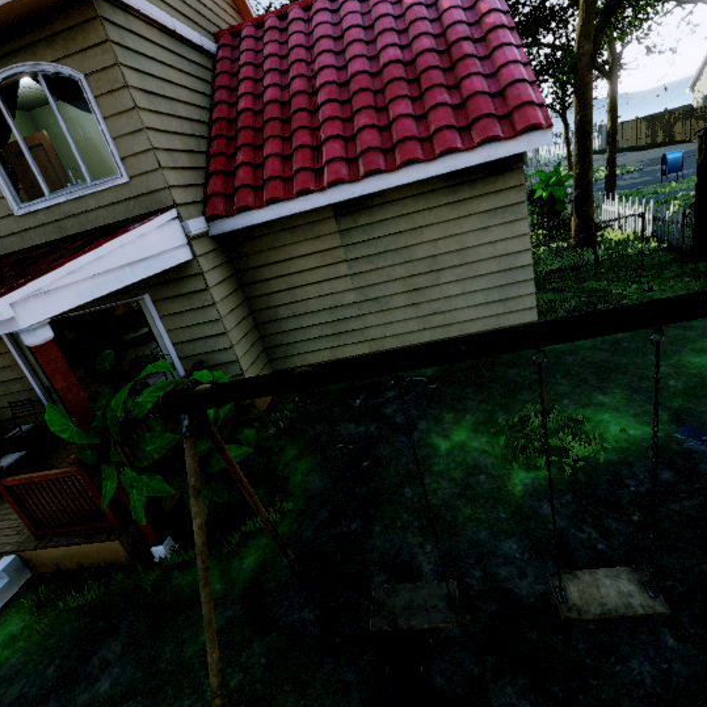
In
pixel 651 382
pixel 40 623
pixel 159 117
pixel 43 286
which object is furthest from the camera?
pixel 159 117

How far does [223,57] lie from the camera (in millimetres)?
8210

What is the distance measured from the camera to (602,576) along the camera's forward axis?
2557 mm

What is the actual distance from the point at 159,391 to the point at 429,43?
672 centimetres

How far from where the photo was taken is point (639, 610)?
7.63ft

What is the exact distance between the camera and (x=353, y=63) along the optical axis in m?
7.12

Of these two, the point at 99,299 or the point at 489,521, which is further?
the point at 99,299

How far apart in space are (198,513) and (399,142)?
5.77m

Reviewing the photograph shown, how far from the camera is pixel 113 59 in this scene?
549 cm

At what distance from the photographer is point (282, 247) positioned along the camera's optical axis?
7295 millimetres

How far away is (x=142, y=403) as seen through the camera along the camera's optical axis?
152 inches

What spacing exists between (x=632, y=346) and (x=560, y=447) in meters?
2.66

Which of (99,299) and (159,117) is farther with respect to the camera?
(99,299)

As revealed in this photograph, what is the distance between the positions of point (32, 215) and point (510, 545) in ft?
25.6

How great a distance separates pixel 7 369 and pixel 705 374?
35.8ft

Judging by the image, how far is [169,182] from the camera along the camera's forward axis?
6.08m

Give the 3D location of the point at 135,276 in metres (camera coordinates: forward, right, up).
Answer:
(5.10, -2.60, 0.92)

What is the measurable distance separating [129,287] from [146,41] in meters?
3.55

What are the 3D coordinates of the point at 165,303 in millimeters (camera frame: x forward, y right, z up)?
(6780, -2982, 786)

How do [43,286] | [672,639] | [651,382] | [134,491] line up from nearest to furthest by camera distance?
[672,639], [134,491], [43,286], [651,382]

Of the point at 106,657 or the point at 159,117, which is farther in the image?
the point at 159,117

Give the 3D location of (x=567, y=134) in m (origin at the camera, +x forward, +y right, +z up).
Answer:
(30.80, 15.72, 16.03)

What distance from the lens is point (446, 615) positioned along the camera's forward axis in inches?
102
